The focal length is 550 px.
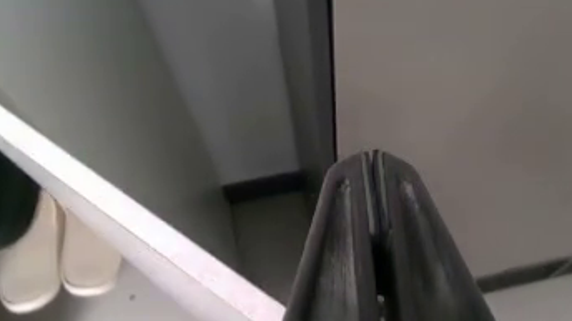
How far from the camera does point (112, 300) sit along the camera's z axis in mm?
966

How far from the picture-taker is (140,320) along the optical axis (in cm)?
95.6

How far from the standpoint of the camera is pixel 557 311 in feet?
3.349

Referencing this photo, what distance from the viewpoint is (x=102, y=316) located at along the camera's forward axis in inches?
37.92
